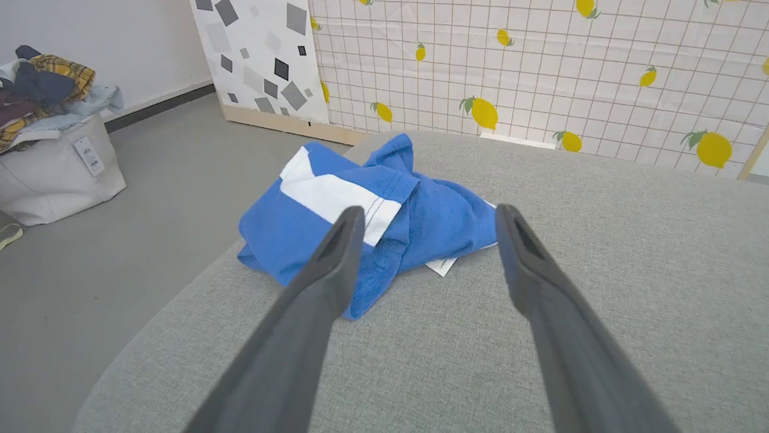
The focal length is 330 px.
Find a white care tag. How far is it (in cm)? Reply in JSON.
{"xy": [83, 146], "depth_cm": 90.6}
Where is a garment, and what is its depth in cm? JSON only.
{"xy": [428, 219], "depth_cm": 27.5}
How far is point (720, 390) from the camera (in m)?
0.194
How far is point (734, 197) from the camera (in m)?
0.364
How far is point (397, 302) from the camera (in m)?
0.260
